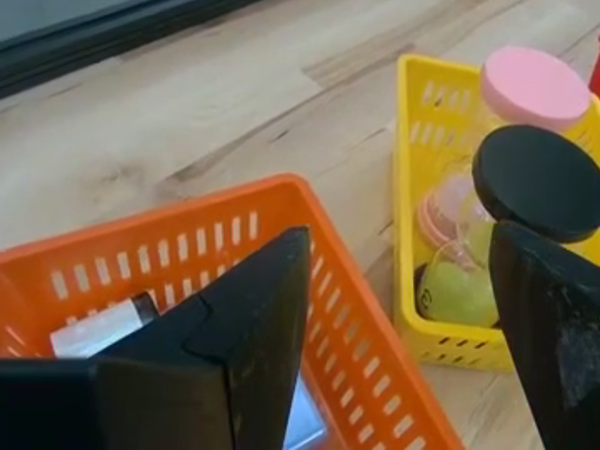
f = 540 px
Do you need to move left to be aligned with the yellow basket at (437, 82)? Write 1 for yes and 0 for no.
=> 0
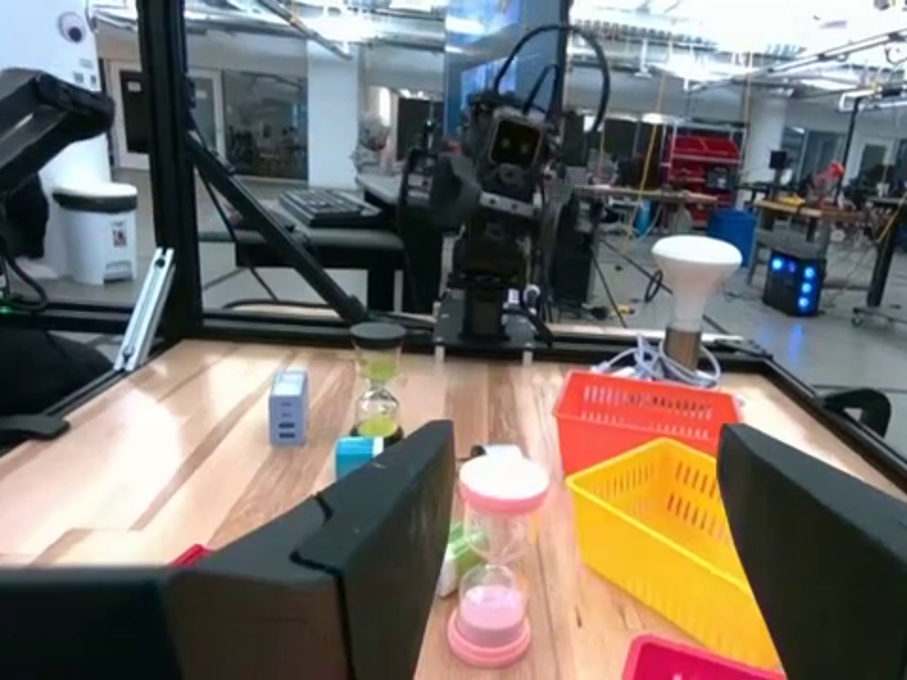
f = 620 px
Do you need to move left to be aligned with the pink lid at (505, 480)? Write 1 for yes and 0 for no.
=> 1
